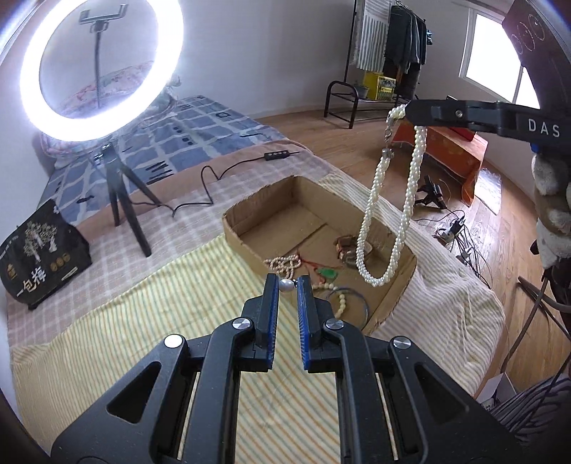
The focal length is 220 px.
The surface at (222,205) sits 42.2 cm from the camera.
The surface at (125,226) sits 36.5 cm from the camera.
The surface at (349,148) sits 140.3 cm from the camera.
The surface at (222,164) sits 53.0 cm from the camera.
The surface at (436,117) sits 10.3 cm from the camera.
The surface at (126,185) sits 48.7 cm from the camera.
